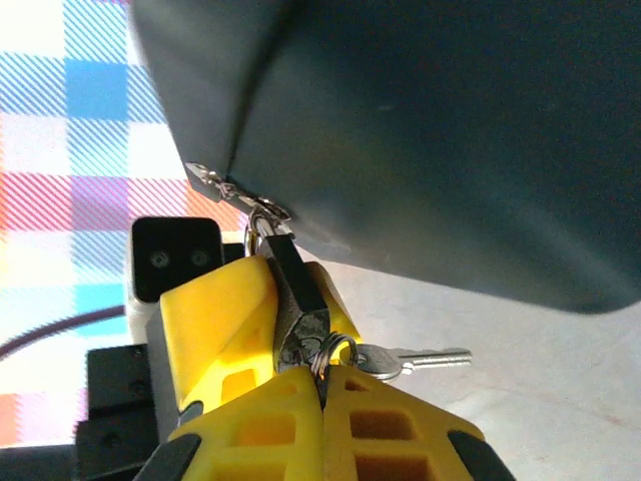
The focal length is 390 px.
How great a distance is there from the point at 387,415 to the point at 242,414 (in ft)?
0.085

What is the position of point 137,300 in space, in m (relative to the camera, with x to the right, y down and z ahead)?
(-0.075, 0.025, 0.166)

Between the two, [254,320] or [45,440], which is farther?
[45,440]

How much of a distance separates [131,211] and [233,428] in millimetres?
649

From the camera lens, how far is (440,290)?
0.212 m

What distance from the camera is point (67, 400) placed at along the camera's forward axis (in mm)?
648

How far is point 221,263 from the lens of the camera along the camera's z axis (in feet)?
0.627

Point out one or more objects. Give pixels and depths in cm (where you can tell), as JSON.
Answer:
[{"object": "key ring", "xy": [339, 351]}, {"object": "padlock", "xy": [298, 286], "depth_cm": 9.6}]

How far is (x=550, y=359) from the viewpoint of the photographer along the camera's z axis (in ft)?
0.468

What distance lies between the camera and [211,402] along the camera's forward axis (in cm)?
9.5

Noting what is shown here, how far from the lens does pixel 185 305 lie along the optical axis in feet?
0.344

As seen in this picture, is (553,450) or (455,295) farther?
(455,295)

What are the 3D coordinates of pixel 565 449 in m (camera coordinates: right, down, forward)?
(0.088, 0.073, 0.137)

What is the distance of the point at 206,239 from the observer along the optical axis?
0.191m

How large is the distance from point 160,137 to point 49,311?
330 millimetres

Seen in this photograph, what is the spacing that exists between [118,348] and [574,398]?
0.543 feet

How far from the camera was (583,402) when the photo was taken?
130mm

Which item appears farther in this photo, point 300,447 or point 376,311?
point 376,311
